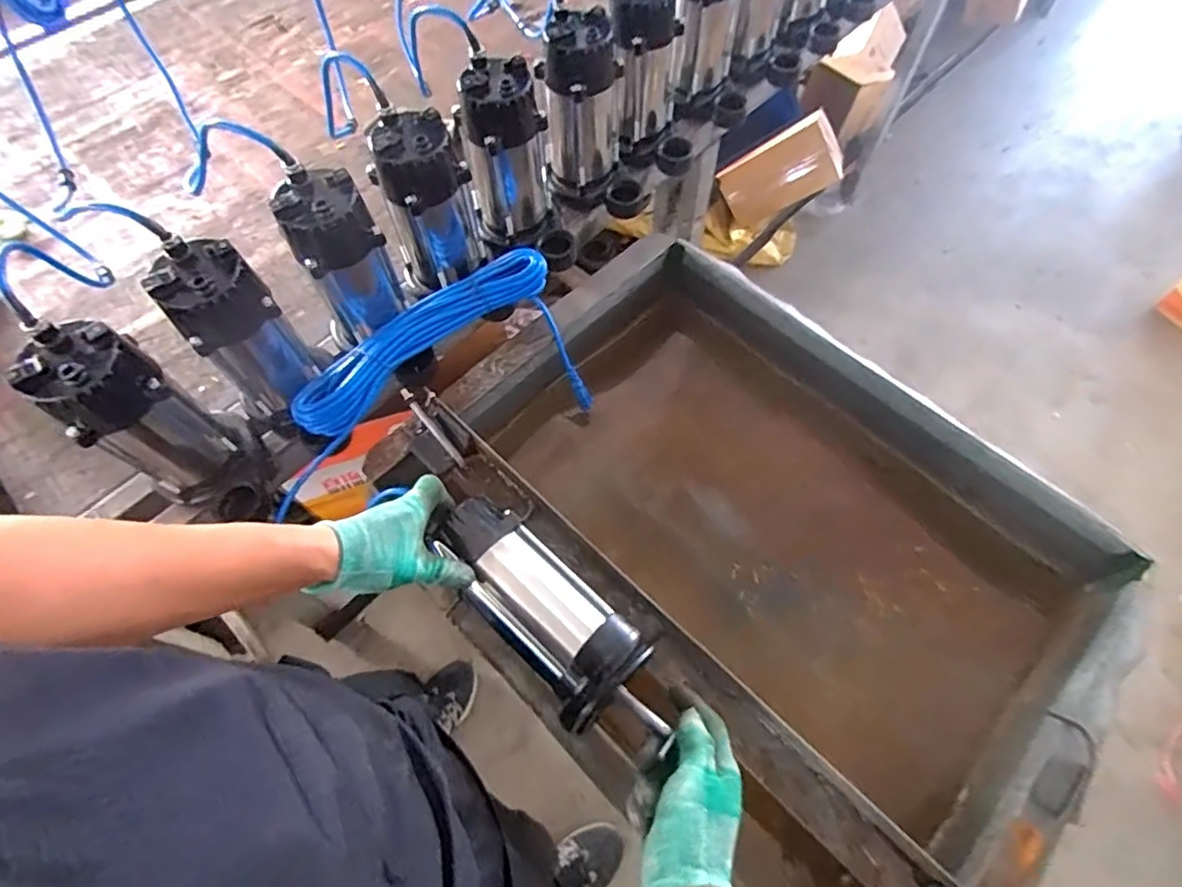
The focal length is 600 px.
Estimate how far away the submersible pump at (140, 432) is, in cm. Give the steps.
Endpoints: (28, 334), (271, 510)
True size ≈ 31.5 cm
Apparent size = sqrt((271 - 28)^2 + (510 - 334)^2) = 300 px
Distance = focal length * true size / apparent size = 600 * 31.5 / 300 = 63.0 cm
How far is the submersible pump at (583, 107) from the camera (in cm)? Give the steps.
Endpoints: (574, 9), (589, 211)
True size ≈ 27.6 cm
Apparent size = sqrt((589 - 574)^2 + (211 - 9)^2) = 203 px
Distance = focal length * true size / apparent size = 600 * 27.6 / 203 = 81.6 cm
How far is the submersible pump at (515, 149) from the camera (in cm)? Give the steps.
Endpoints: (499, 57), (551, 271)
True size ≈ 28.3 cm
Apparent size = sqrt((551 - 499)^2 + (271 - 57)^2) = 220 px
Distance = focal length * true size / apparent size = 600 * 28.3 / 220 = 77.2 cm
